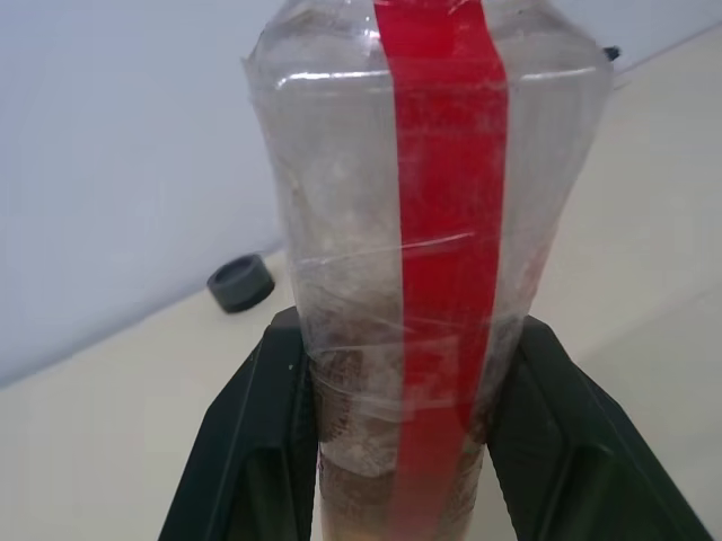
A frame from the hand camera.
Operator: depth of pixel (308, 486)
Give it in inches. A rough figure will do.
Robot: 3 inches from the camera.
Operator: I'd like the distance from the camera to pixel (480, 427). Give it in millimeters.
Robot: About 72 millimeters.
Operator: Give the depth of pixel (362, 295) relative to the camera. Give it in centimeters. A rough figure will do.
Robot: 6 centimeters from the camera.
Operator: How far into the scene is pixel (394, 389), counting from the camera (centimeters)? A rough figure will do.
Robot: 7 centimeters, roughly.
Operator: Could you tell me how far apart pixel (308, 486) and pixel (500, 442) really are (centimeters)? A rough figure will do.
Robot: I'd say 3 centimeters.
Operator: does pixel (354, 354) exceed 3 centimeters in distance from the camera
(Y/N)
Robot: Y.
